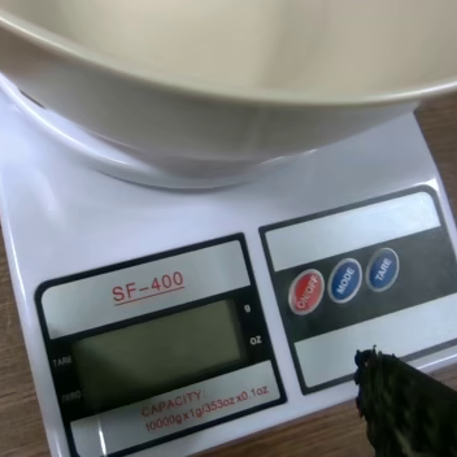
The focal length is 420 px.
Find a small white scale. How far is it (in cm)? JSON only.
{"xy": [207, 296], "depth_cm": 13.3}
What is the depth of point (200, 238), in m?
0.14
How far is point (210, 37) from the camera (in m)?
0.14
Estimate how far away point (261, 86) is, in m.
0.13
